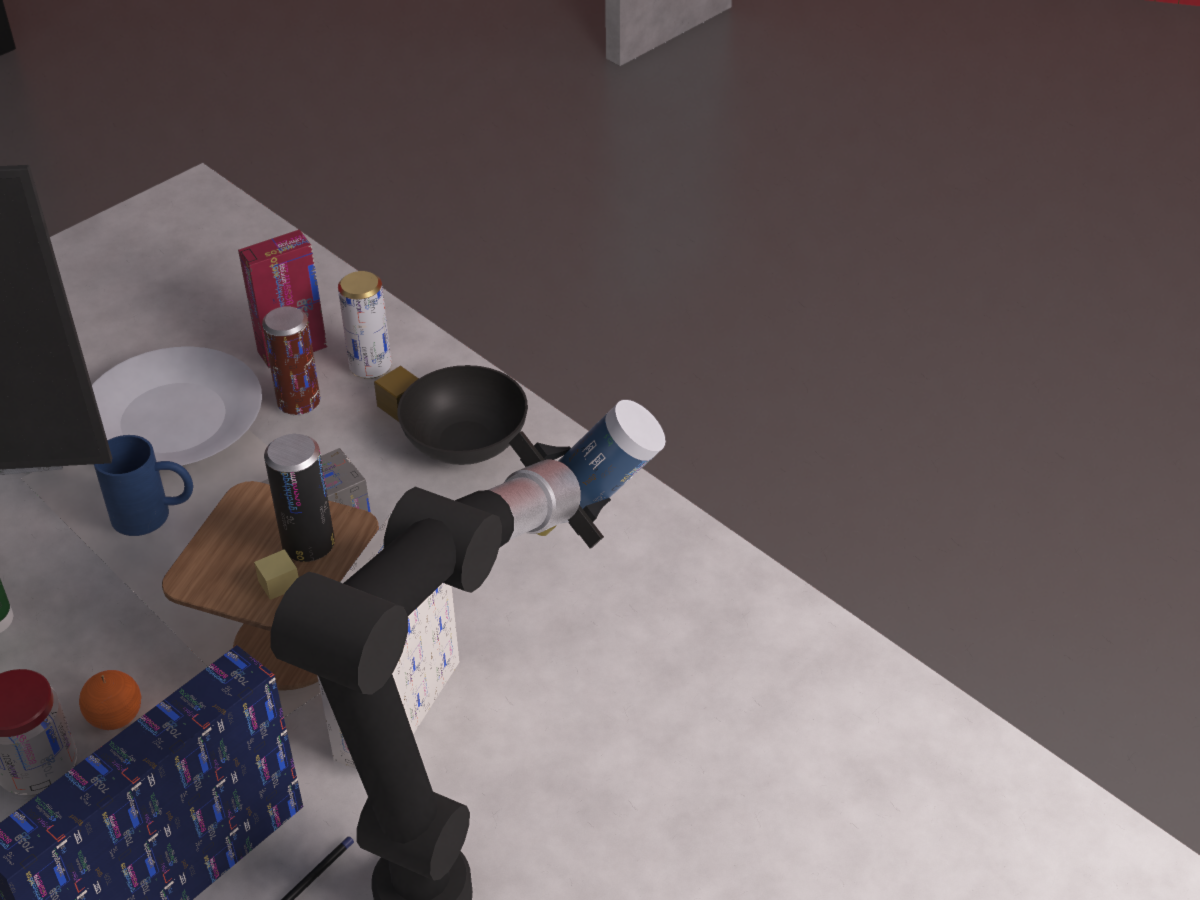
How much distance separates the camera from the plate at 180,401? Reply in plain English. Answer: About 213 cm.
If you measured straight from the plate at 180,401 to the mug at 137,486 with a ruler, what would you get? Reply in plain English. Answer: Straight line: 23 cm.
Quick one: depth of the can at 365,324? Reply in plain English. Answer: It's roughly 210 cm from the lens.
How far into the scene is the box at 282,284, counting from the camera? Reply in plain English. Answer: The depth is 211 cm.
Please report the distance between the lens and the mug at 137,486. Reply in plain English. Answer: That's 192 cm.
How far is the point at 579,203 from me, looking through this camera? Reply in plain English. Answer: I'd estimate 362 cm.
